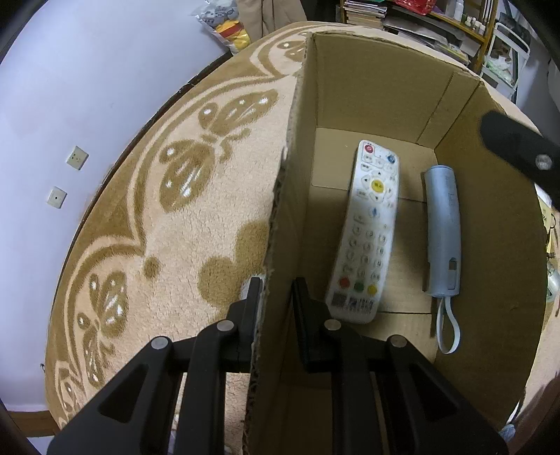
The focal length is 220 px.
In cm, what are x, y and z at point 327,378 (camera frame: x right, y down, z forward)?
(3.8, 11.2, 13.1)

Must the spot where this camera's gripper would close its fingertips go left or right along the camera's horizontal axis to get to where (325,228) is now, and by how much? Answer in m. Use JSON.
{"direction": "right", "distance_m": 0.038}

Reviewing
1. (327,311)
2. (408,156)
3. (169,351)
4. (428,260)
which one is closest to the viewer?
(169,351)

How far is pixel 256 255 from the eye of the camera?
6.93 inches

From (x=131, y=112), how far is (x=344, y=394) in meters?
1.109

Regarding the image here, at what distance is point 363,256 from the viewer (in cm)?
14.1

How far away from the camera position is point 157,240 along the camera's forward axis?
203 mm

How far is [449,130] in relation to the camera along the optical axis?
0.138 metres

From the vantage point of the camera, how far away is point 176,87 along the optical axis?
81.8cm

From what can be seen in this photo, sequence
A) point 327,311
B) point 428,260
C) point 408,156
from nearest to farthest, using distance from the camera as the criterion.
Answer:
point 327,311, point 428,260, point 408,156

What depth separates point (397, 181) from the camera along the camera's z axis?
15.4 centimetres

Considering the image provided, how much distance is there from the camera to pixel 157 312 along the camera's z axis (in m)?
0.175

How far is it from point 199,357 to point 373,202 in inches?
5.84

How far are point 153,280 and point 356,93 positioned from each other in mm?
253

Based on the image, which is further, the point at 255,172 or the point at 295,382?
the point at 255,172

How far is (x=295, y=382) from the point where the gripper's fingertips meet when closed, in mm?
83

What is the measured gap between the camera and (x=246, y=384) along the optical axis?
143mm

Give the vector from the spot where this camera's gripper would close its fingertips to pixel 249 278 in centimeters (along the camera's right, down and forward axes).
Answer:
(-2.3, 0.6, 4.0)

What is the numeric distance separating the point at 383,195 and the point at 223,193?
14.4cm

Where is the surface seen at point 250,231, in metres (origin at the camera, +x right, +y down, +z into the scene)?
(-0.023, 0.002, 0.184)

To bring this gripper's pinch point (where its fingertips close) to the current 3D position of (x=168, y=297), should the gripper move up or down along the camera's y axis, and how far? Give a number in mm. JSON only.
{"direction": "down", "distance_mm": 30}

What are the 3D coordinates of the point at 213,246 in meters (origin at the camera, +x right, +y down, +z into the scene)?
(-0.056, 0.016, 0.186)

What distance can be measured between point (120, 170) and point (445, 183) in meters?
0.407

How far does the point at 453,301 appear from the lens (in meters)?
0.121

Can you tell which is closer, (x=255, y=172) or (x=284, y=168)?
(x=284, y=168)

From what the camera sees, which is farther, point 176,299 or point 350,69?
point 176,299

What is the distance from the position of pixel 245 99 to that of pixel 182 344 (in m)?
0.281
